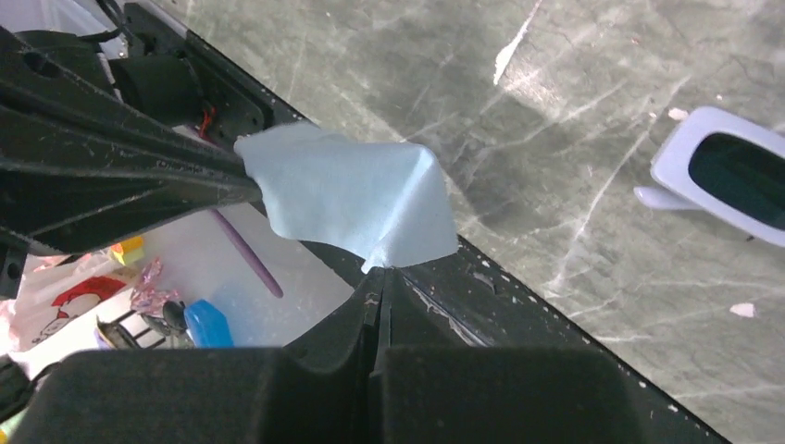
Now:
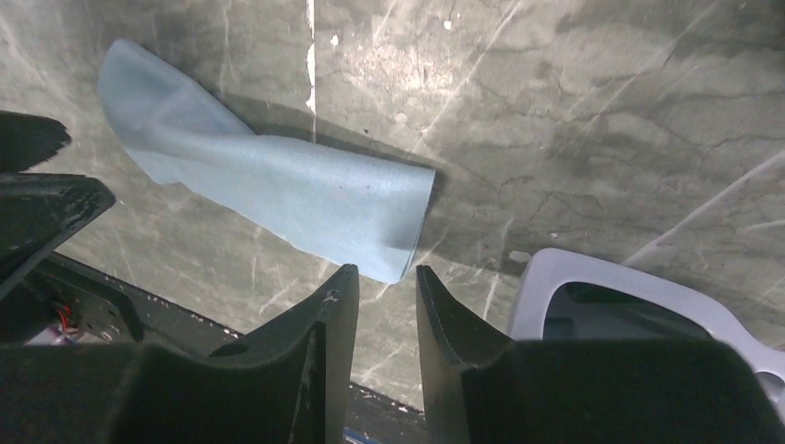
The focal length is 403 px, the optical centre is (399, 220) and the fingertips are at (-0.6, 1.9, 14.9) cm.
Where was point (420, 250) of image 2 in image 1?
[589, 97]
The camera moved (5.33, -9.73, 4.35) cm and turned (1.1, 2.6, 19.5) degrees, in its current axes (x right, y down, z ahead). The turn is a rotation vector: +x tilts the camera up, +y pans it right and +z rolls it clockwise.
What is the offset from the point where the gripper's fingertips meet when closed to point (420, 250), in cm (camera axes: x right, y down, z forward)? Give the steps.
Same point in image 1: (589, 97)
Lens distortion: small
With the camera's turn undone = (589, 97) rotated by (-1.1, -2.6, -19.5) degrees = (517, 55)
Parallax in y = 55 - 250 = -195 px
Pixels from centre = 55 - 220 = -165 px
Depth = (focal length · move down - pixels from centre · move ahead) / parallax = (403 · (-9.73) - (-165) · 4.35) / (-195) = (-3921.19 - (-717.75)) / (-195) = -3203.44 / (-195) = 16.4 cm
Right of the camera = (x - centre x) · depth / focal length = (420 - 399) · 16.4 / 403 = 0.9 cm
Down from the camera = (y - centre y) · depth / focal length = (250 - 220) · 16.4 / 403 = 1.2 cm
Offset = (right, down, depth) - fingertips = (0.9, 1.2, 16.4) - (-0.6, 1.9, 14.9) = (1.5, -0.7, 1.5) cm
Between the fingers? maybe
